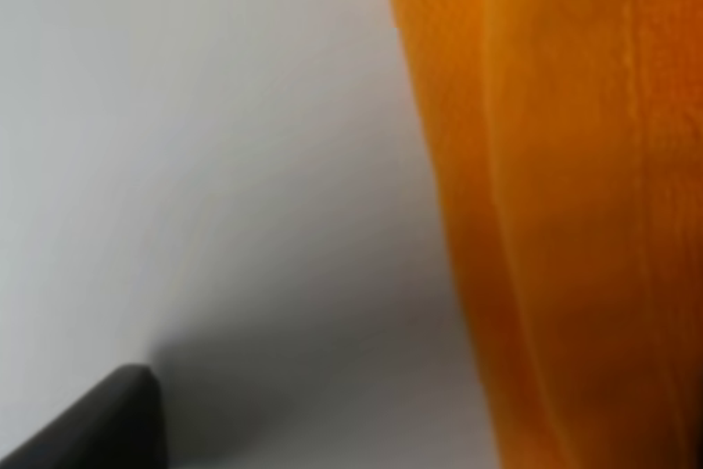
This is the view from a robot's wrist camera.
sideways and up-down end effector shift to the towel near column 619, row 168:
right by 2 centimetres, then up by 3 centimetres
